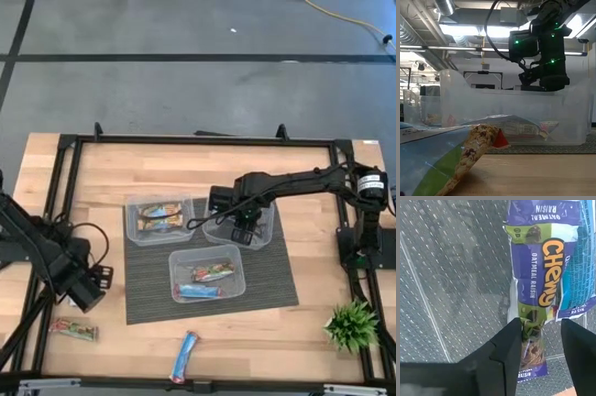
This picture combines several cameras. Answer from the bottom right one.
Prompt: Looking at the wrist camera feed, what's the up/down separation between the purple-blue granola bar at pixel 541,282 and the gripper's pointing line? Reply in plain English.
Response: The purple-blue granola bar at pixel 541,282 is 3 centimetres up.

